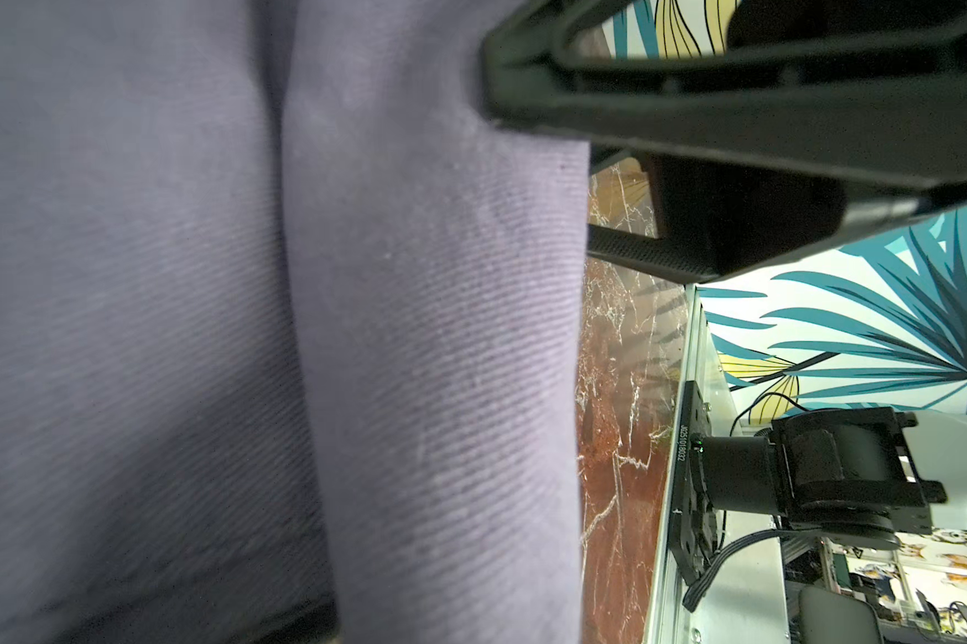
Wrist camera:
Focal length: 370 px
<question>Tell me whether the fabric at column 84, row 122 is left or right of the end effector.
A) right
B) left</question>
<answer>B</answer>
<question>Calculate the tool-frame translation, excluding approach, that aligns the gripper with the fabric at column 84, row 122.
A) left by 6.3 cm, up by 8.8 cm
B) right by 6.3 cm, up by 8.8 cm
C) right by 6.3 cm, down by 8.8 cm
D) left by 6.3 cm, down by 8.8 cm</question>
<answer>A</answer>
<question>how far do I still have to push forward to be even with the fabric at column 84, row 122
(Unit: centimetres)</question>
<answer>0.7 cm.</answer>
